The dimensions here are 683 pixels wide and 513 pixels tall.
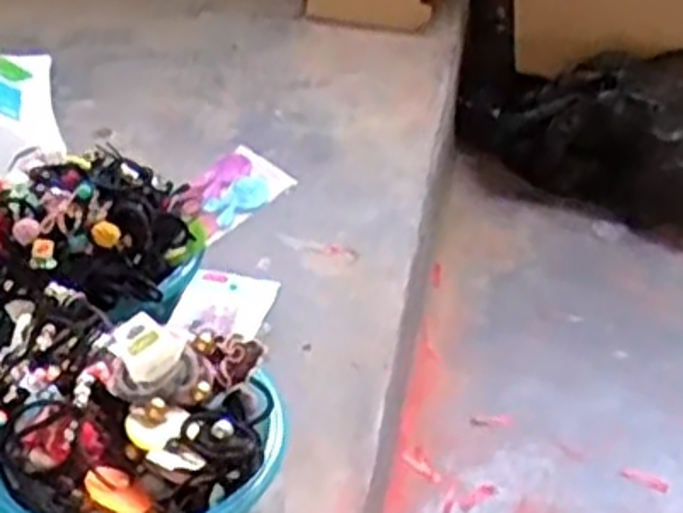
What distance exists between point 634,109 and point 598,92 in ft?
0.253

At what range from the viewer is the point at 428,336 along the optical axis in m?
1.264

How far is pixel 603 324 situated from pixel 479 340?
0.153 metres

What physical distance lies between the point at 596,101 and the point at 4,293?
0.947 meters

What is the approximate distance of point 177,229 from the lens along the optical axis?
2.922ft

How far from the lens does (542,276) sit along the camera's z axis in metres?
1.378

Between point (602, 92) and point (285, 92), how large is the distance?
1.485ft

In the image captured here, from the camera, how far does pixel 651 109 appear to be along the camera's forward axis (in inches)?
56.50

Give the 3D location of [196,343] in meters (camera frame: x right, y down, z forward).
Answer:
(-0.109, 0.065, 0.772)

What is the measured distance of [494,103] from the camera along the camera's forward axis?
156.4 centimetres

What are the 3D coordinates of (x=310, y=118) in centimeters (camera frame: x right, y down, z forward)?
(-3.9, -17.5, 131.9)

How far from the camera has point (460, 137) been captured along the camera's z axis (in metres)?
1.629

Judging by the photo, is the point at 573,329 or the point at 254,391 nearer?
the point at 254,391

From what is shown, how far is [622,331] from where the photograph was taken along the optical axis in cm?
127.3

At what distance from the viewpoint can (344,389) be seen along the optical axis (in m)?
0.923

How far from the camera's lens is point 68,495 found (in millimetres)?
682

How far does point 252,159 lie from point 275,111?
335 mm

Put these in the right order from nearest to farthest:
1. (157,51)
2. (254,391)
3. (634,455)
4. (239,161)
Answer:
1. (254,391)
2. (239,161)
3. (634,455)
4. (157,51)

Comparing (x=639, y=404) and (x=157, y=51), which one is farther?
(x=157, y=51)

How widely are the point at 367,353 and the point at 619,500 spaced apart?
0.334 meters

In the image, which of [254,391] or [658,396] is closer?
[254,391]

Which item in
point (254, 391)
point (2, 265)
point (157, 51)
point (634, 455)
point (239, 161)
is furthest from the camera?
point (157, 51)

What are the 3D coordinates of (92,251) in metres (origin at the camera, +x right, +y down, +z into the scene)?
(-0.209, -0.004, 0.862)
